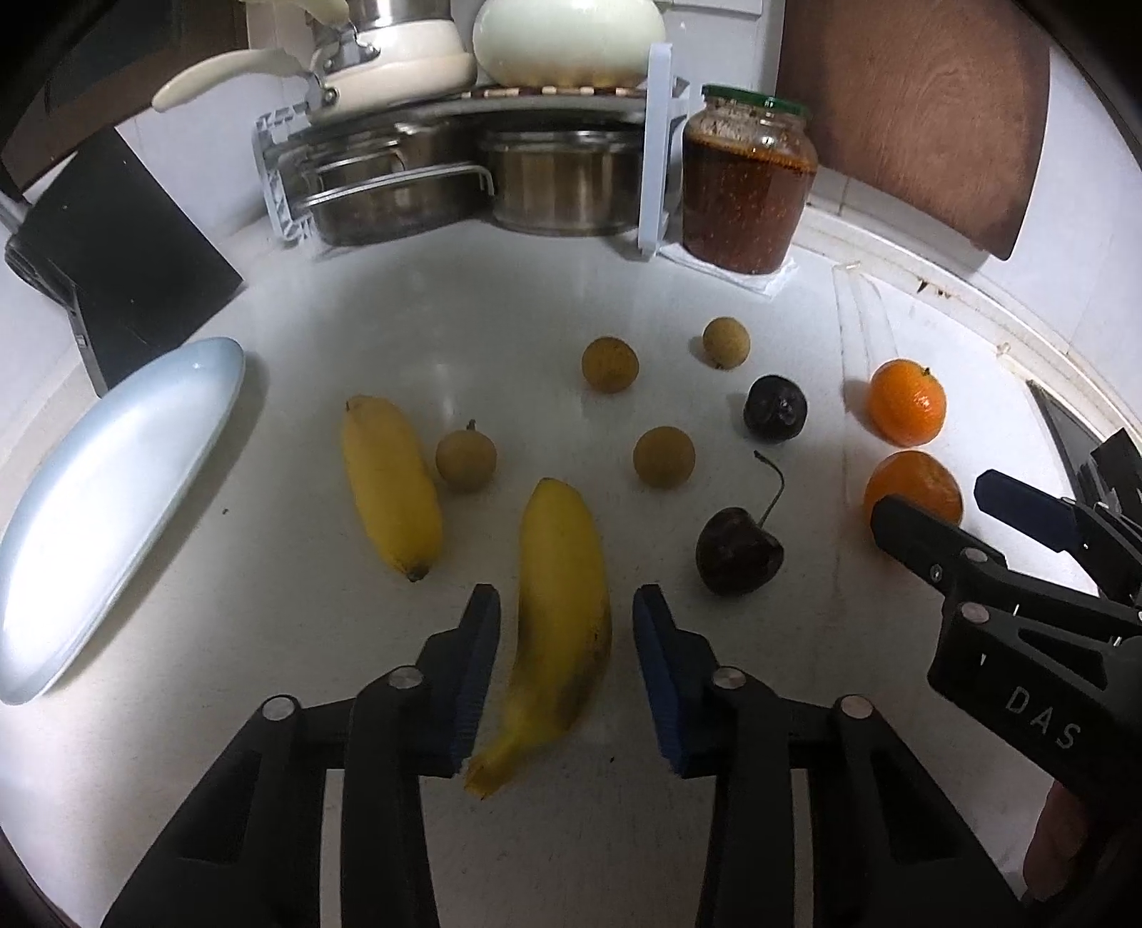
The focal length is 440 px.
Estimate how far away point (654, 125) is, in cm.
20.2
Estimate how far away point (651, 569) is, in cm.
14.7
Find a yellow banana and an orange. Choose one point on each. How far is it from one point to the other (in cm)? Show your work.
Yellow banana: at (564, 604), depth ≈ 11.3 cm
Orange: at (906, 397), depth ≈ 16.6 cm
Difference across the image ≈ 18.4 cm
Depth difference = 16.6 − 11.3 = 5.3 cm
Total distance = √(difference across the image² + depth difference²) = √(18.4² + 5.3²) = 19.1 cm
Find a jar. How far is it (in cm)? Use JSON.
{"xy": [747, 149], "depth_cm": 20.9}
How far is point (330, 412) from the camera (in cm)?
19.7
